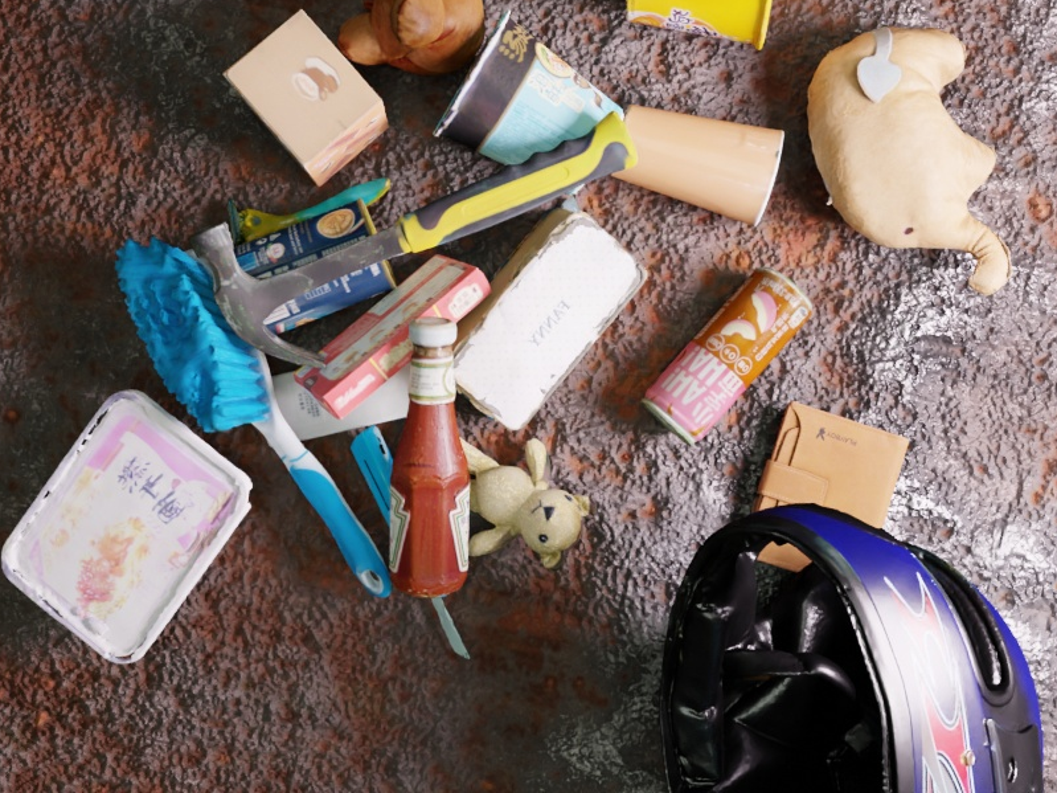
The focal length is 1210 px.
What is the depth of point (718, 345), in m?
0.930
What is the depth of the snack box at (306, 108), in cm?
93.1
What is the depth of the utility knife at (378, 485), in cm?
95.6
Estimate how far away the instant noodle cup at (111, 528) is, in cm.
92.0
